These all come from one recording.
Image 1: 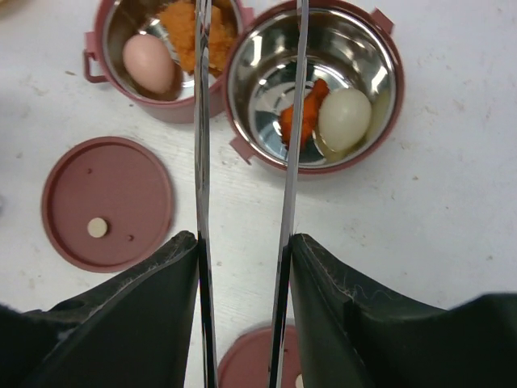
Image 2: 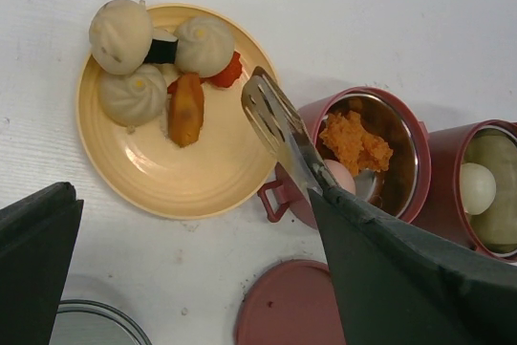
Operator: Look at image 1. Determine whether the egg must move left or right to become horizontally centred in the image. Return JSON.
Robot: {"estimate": "right"}
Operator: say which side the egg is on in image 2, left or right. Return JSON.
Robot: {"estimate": "right"}
